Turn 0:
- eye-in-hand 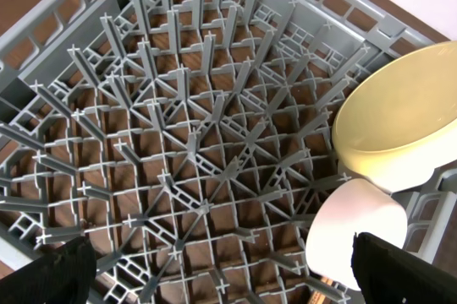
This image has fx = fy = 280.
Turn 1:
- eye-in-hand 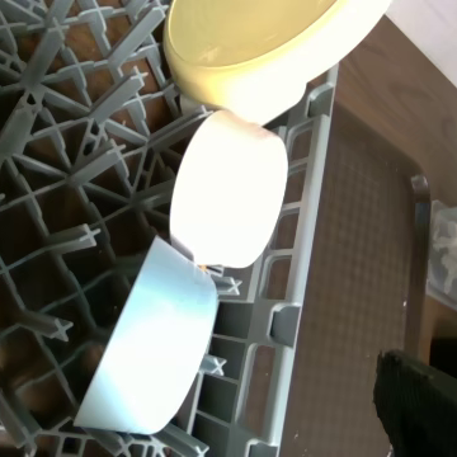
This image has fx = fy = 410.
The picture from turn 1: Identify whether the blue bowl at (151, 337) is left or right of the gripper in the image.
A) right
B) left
B) left
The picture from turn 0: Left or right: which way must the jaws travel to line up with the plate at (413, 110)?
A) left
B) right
B) right
